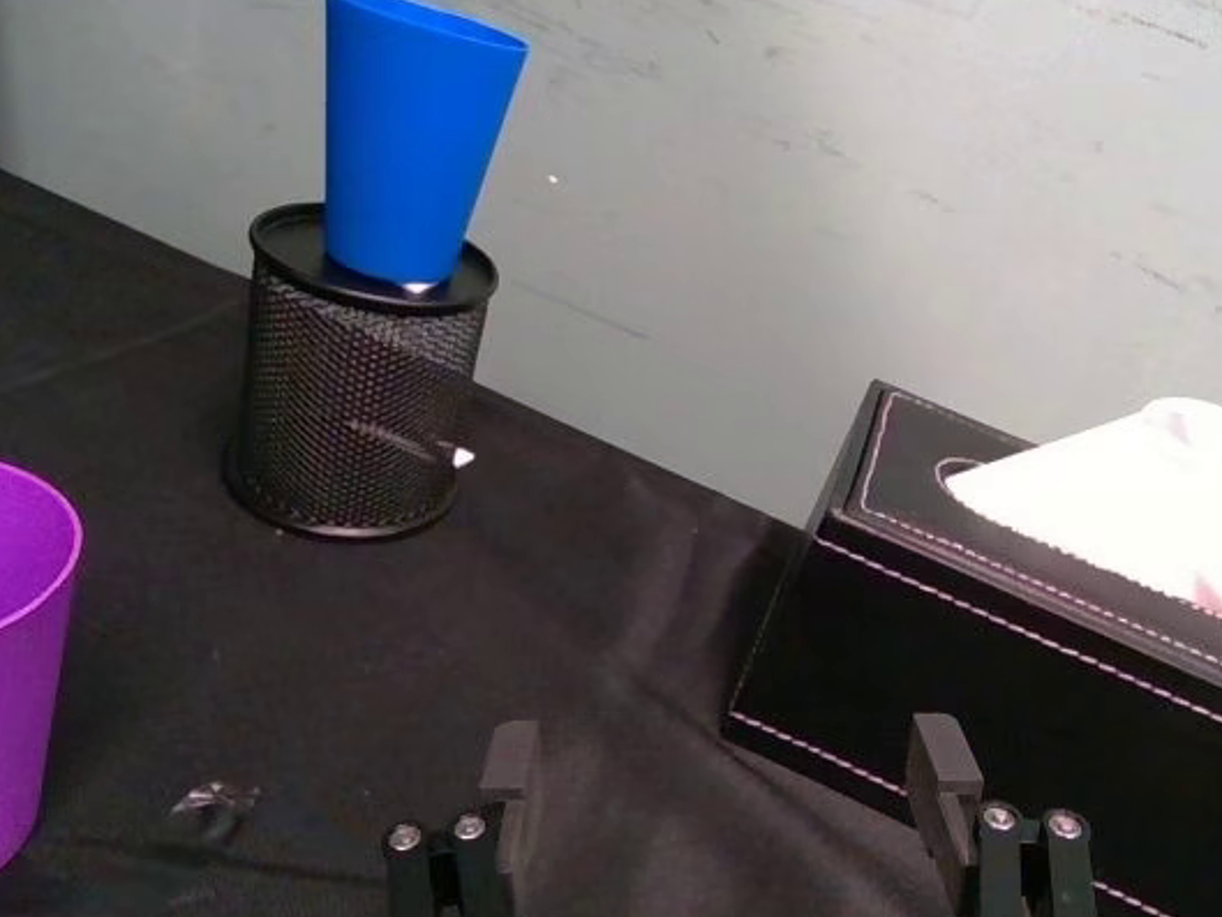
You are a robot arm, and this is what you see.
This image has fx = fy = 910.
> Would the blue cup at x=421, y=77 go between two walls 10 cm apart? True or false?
True
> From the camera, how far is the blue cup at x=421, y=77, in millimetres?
266 mm
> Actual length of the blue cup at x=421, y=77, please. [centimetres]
9.6 cm
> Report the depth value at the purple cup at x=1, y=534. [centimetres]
19.8 cm
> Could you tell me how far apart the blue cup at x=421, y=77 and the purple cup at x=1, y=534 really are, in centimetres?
16.4 cm
